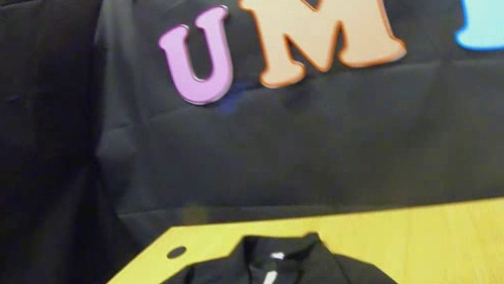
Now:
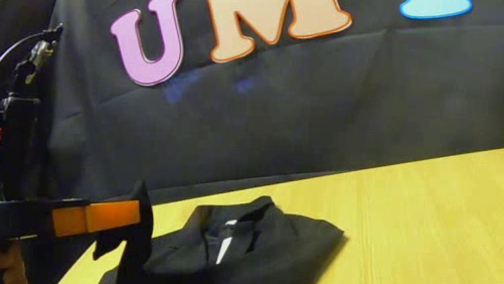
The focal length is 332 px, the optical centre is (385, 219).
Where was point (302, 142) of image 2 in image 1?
[354, 173]
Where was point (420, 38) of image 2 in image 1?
[477, 70]
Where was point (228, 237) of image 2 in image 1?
[273, 270]
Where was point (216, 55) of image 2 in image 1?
[266, 79]
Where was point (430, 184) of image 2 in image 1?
[481, 231]
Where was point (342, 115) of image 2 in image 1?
[396, 148]
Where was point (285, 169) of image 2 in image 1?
[335, 200]
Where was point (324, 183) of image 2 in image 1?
[373, 221]
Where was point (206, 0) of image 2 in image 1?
[254, 20]
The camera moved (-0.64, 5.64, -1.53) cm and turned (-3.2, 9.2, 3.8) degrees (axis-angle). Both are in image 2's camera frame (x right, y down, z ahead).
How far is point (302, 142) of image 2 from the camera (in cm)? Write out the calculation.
Same point in image 1: (354, 173)
Lens distortion: too large to triangulate
Depth by eye ≈ 80.4 cm
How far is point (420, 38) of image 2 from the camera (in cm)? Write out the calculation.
Same point in image 1: (477, 70)
Lens distortion: too large to triangulate
Depth by eye ≈ 64.5 cm
